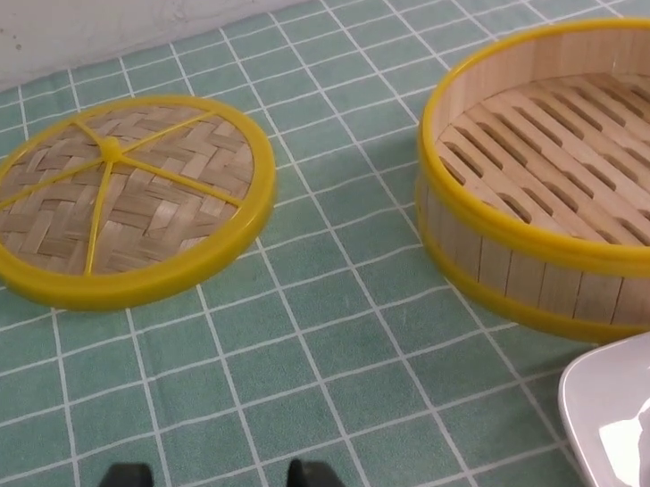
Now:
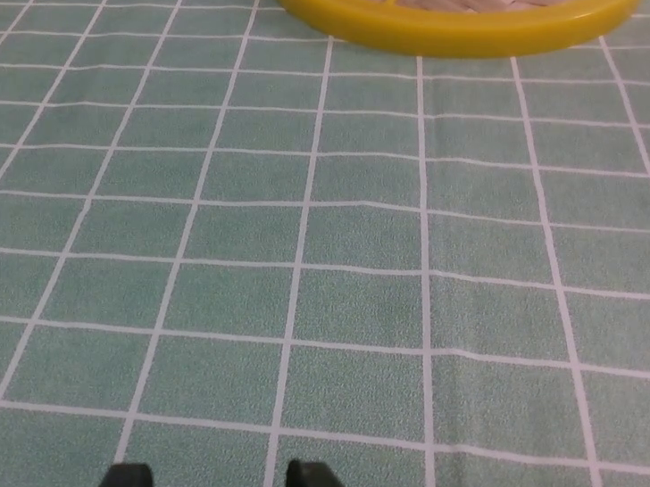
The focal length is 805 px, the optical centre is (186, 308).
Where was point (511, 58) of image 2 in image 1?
[196, 287]
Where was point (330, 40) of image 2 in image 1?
[53, 313]
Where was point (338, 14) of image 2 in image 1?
[50, 300]
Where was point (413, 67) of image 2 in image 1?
[126, 323]
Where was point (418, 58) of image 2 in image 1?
[127, 311]
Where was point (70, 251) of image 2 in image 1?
out of view
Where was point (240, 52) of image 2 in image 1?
out of view
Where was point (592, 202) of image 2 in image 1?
[287, 431]
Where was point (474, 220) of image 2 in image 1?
[210, 484]
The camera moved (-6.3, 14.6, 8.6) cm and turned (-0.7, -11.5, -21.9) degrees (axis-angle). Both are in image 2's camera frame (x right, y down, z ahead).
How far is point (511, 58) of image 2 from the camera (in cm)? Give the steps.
Same point in image 1: (196, 287)
Lens distortion: small
With the camera's turn undone = (196, 287) rotated by (0.7, 11.5, 21.9) degrees = (366, 313)
Disparity in y = 313 - 58 = 255 px
Pixels from centre = 313 - 308 = 5 px
Depth = (focal length * move down - pixels from centre * move ahead) / disparity = (805 * 14.6 - 5 * 8.6) / 255 = (11753 - 43) / 255 = 11710 / 255 = 45.9 cm
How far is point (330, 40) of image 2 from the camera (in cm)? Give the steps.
Same point in image 1: (53, 313)
Lens distortion: small
With the camera's turn undone = (53, 313) rotated by (0.7, 11.5, 21.9) degrees = (221, 284)
Disparity in y = 284 - 40 = 244 px
Pixels from centre = 284 - 308 = -24 px
Depth = (focal length * move down - pixels from centre * move ahead) / disparity = (805 * 14.6 - (-24) * 8.6) / 244 = (11753 - (-206.4)) / 244 = 11959.4 / 244 = 49.0 cm
